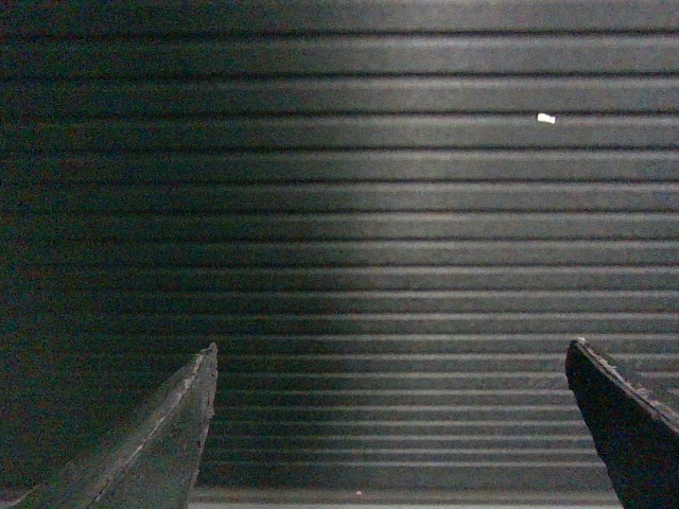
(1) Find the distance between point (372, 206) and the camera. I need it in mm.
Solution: 297
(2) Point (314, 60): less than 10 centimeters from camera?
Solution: No
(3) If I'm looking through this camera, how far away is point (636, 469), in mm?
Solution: 76
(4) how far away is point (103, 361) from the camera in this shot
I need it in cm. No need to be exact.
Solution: 37
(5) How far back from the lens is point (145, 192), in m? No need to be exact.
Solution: 0.29
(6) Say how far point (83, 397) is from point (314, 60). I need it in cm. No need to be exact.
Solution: 36
